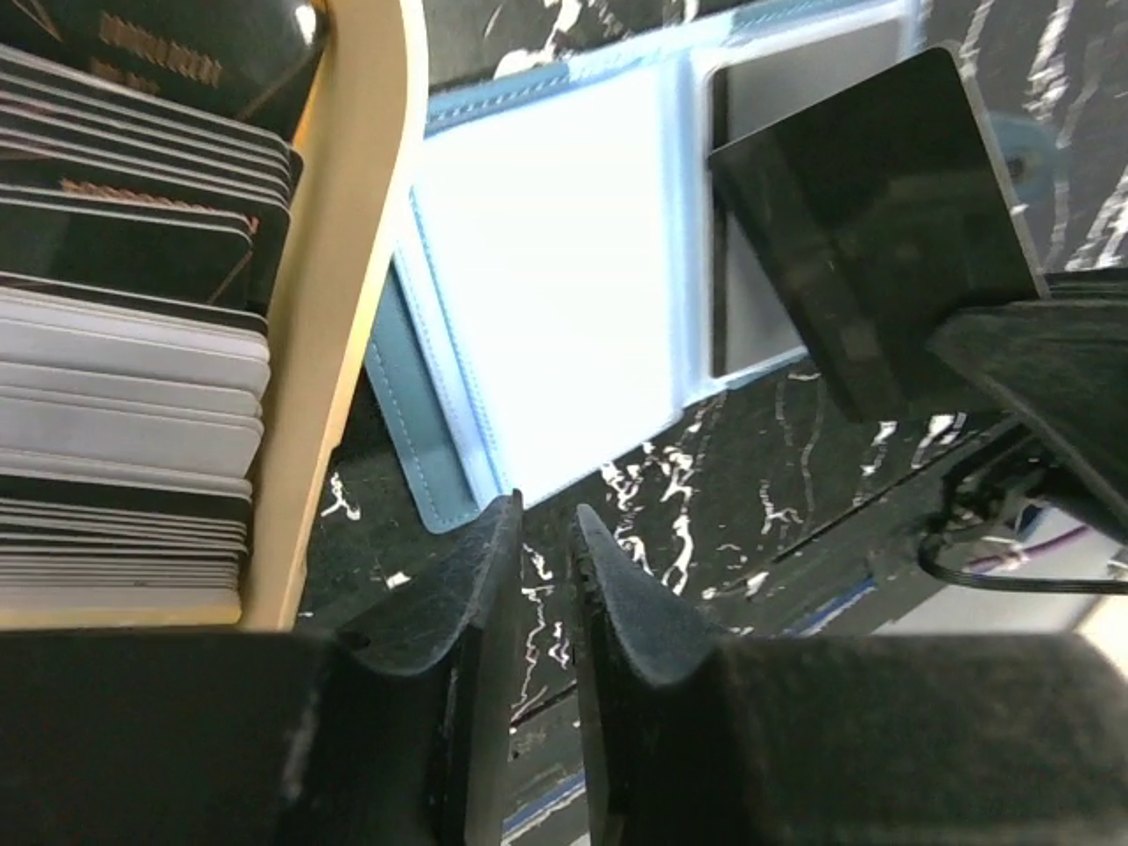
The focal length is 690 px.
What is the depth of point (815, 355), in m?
0.184
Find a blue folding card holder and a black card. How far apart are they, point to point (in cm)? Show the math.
Blue folding card holder: pixel (550, 286), depth ≈ 15.8 cm
Black card: pixel (871, 201), depth ≈ 14.6 cm
Offset in the image plane ≈ 7.0 cm
Depth offset = 15.8 - 14.6 = 1.2 cm
Distance = √(offset in the image plane² + depth offset²) = √(7.0² + 1.2²) = 7.1 cm
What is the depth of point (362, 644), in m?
0.074
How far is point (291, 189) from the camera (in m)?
0.108
